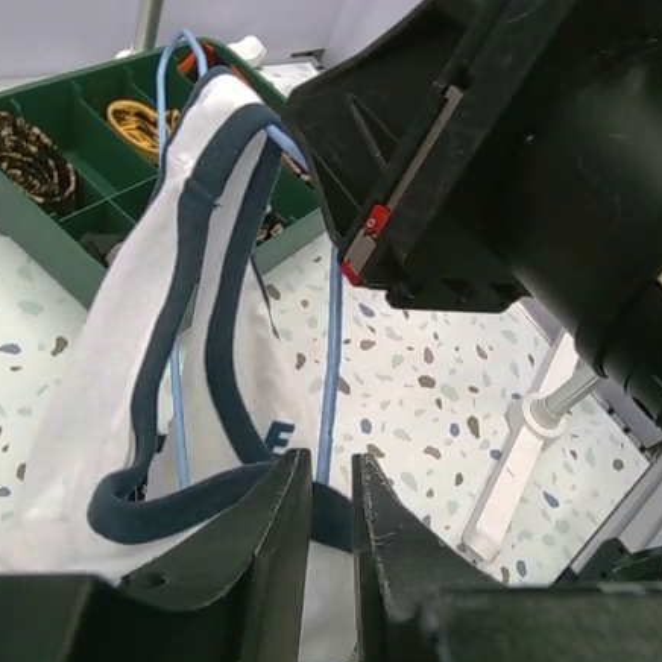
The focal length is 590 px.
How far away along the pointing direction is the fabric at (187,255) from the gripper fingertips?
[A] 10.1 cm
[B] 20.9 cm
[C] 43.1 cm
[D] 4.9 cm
[A]

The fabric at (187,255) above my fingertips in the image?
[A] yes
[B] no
[A]

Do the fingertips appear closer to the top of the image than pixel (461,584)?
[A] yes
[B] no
[A]

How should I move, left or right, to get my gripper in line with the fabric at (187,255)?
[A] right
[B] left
[B]

